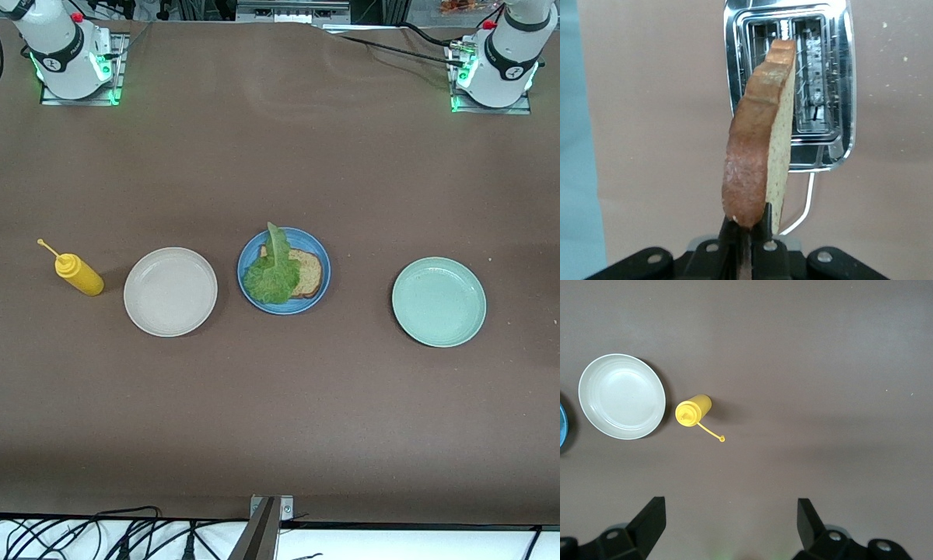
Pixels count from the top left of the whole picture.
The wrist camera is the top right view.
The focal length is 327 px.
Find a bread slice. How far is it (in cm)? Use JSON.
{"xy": [761, 136], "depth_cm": 12.5}
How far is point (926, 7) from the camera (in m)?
0.51
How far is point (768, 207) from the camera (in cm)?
13.8
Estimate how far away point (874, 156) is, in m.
0.58
